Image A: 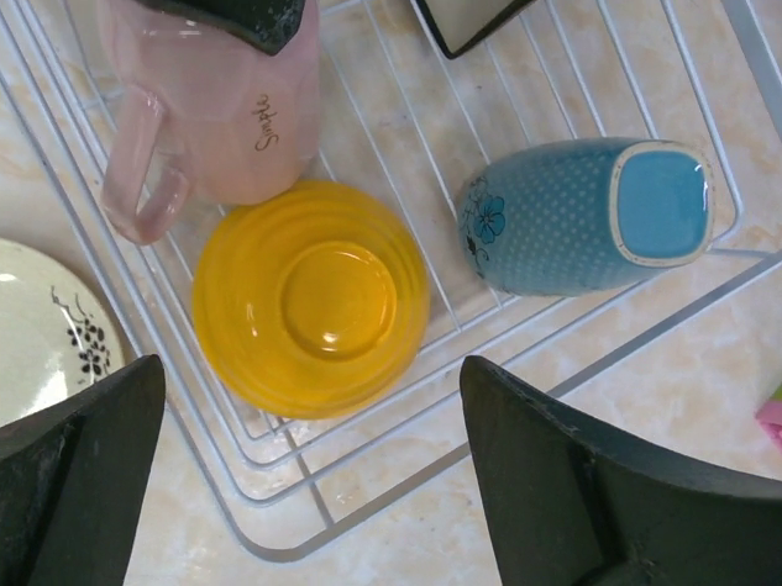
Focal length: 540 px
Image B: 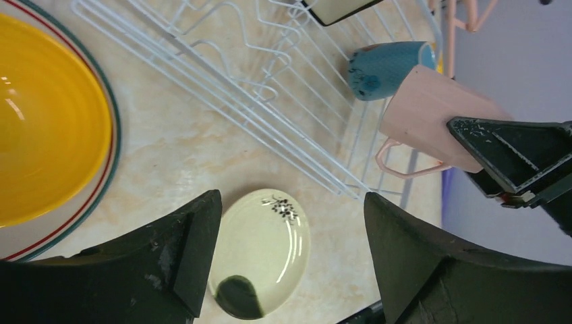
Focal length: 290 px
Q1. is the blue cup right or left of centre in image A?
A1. right

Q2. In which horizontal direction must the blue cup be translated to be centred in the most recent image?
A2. left

